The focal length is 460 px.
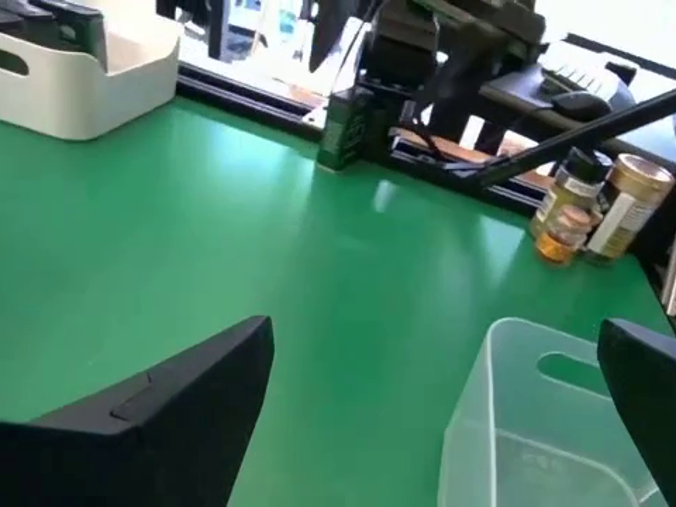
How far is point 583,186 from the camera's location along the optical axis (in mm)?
440

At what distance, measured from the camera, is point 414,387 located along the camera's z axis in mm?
294

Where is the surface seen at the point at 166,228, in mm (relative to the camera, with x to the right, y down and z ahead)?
(-132, -19, 370)

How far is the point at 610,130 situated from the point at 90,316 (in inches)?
19.58

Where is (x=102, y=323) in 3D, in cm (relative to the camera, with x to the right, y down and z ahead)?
(-14.0, 4.2, 28.6)

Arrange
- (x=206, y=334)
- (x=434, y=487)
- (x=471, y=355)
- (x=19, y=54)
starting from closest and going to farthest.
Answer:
(x=434, y=487)
(x=206, y=334)
(x=471, y=355)
(x=19, y=54)

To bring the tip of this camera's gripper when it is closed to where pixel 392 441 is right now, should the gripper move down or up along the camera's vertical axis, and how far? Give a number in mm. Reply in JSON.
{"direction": "down", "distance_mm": 88}

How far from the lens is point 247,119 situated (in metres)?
0.57

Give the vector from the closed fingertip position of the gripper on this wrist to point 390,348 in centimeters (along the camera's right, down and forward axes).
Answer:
(1.6, 4.6, 20.9)

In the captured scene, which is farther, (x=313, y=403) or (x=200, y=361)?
(x=313, y=403)

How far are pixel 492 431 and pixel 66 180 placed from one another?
1.242 feet

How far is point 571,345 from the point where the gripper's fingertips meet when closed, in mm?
168

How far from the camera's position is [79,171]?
0.41 meters

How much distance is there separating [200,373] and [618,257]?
0.51 meters

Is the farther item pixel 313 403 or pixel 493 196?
pixel 493 196

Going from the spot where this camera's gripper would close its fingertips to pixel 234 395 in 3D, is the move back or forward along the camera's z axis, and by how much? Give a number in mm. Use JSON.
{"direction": "back", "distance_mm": 20}

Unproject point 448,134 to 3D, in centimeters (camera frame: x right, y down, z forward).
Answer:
(21.4, -22.9, 86.4)

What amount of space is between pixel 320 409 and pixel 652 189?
38.6cm

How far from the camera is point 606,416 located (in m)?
0.25

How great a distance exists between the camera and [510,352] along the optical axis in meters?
0.24

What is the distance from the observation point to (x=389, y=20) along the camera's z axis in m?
0.47

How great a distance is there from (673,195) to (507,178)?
0.596ft

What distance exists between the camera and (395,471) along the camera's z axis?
0.803 ft

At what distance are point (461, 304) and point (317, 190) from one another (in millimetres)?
190

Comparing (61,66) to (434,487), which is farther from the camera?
(61,66)

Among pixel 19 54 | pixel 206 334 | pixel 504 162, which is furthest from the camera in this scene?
pixel 504 162

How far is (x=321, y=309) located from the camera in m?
0.33
